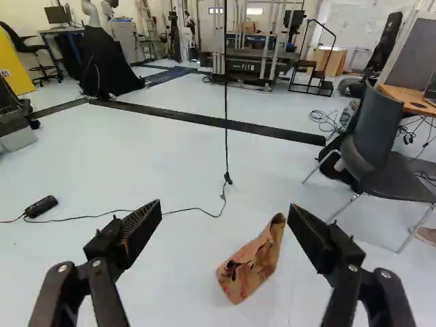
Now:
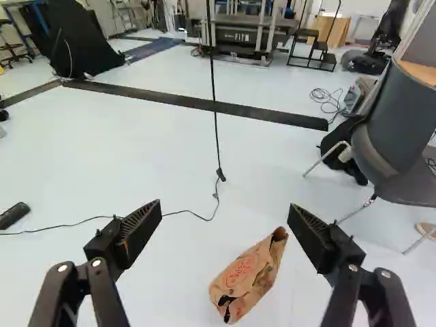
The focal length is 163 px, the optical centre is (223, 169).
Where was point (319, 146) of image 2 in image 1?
[317, 158]
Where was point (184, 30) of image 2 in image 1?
[197, 61]
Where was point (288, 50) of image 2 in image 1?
[289, 78]
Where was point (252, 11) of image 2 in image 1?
[257, 45]
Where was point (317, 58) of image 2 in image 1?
[316, 85]
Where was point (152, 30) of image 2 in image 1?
[169, 60]
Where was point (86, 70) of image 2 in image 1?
[110, 91]
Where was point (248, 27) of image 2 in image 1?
[253, 59]
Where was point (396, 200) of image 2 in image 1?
[378, 194]
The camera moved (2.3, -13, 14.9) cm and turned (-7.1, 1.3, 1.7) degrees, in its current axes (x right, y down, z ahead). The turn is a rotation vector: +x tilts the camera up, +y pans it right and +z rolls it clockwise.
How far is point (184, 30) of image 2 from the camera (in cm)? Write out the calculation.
Same point in image 1: (197, 61)
Lens distortion: small
With the camera's turn undone = (197, 61) rotated by (7.1, -1.3, -1.7) degrees = (187, 30)
Shift in x = 187 - 184 = 3 px, too small to triangulate
Depth ~ 537.5 cm
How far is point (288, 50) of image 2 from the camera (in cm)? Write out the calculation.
Same point in image 1: (289, 78)
Lens distortion: small
With the camera's turn undone = (289, 78) rotated by (7.1, -1.3, -1.7) degrees = (287, 48)
Shift in y = 48 - 50 = -2 px, too small to triangulate
Depth ~ 407.2 cm
